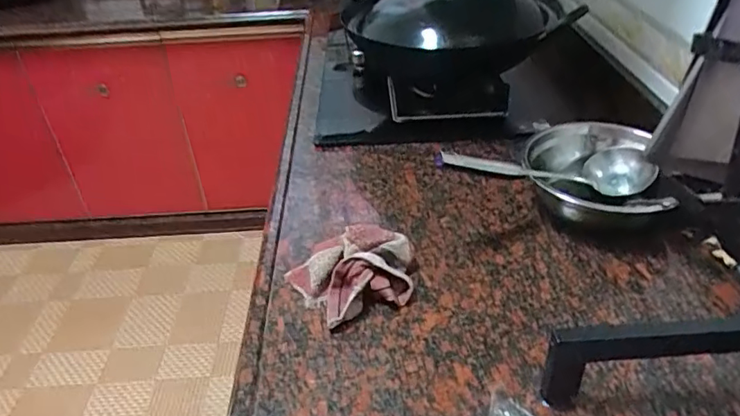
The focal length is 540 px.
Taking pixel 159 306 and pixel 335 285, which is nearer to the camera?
pixel 335 285

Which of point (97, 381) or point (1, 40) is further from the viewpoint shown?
point (97, 381)

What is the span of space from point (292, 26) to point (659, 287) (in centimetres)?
121.1

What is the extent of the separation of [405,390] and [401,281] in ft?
0.440

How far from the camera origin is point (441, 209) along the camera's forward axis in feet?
2.513

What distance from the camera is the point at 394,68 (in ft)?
3.402

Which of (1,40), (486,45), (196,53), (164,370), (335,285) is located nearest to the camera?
(335,285)

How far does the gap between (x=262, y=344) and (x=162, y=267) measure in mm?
1446

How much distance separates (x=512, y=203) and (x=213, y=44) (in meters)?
1.191

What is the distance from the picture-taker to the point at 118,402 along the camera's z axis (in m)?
1.510

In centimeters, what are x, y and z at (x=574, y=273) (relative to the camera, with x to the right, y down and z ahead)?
(24.6, 7.9, 65.0)

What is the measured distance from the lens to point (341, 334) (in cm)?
58.5

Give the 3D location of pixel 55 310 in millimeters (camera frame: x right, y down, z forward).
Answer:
(-1074, 351, 1834)

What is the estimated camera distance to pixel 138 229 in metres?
2.013

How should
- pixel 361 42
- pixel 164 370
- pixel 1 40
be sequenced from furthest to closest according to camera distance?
pixel 164 370, pixel 1 40, pixel 361 42

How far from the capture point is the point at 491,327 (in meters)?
0.587

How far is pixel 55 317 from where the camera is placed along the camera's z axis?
1.839 meters

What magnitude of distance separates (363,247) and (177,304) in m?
1.435

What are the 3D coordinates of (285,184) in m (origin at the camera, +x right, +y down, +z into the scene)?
(-0.127, -0.036, 0.814)

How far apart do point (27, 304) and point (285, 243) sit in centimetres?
156.1

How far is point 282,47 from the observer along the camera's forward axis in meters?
1.617

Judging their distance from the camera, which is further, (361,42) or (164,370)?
(164,370)

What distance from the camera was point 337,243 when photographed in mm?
630
